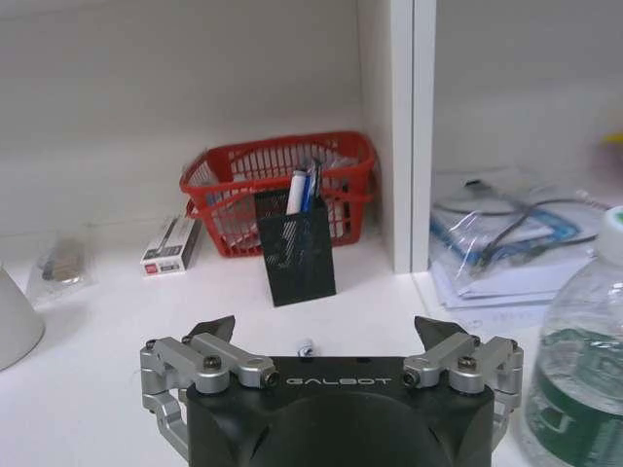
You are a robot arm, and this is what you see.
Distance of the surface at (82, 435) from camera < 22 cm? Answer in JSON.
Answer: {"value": false}
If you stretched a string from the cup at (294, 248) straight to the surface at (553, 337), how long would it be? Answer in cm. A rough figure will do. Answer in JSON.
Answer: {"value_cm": 24}
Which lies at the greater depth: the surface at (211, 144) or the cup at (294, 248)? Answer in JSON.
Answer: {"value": "surface at (211, 144)"}
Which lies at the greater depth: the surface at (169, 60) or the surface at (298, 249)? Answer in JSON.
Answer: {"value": "surface at (169, 60)"}
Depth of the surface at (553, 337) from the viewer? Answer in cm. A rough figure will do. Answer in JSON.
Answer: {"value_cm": 21}
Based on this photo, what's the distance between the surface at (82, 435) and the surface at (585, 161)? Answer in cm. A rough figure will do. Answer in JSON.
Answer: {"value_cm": 78}
